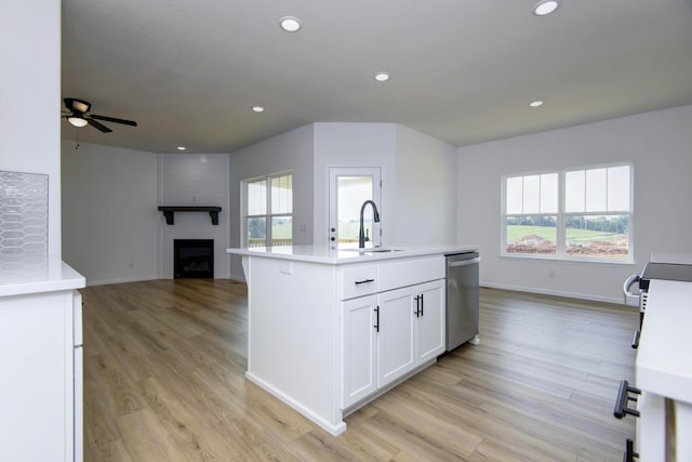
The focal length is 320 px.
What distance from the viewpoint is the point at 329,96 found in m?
3.82

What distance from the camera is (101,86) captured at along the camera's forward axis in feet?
11.5

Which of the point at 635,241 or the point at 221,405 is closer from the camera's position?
the point at 221,405

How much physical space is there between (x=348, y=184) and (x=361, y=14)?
2698 mm

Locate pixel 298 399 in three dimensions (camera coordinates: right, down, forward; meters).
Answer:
(-0.29, 1.03, 1.93)

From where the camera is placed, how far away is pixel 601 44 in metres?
2.71

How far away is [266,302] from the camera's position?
7.09ft

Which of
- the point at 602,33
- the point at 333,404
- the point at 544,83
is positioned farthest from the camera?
the point at 544,83

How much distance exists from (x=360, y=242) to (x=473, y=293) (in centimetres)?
122

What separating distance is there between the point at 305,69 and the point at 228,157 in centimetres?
424

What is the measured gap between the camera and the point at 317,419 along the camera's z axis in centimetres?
179

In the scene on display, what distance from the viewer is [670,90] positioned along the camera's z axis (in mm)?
3609

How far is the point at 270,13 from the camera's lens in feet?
7.61

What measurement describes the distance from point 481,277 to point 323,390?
4.99 m

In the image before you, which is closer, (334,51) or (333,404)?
(333,404)

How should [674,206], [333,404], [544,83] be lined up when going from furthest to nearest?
1. [674,206]
2. [544,83]
3. [333,404]

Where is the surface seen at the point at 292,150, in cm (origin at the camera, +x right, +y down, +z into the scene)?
(-88, -131, 520)

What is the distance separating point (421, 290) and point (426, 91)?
2.50 m

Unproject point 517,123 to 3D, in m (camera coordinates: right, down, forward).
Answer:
(2.61, -1.63, 4.82)

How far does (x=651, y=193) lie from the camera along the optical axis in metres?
4.35

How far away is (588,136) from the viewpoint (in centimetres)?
483

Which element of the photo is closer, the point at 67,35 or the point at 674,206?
the point at 67,35

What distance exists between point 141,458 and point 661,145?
20.7 feet
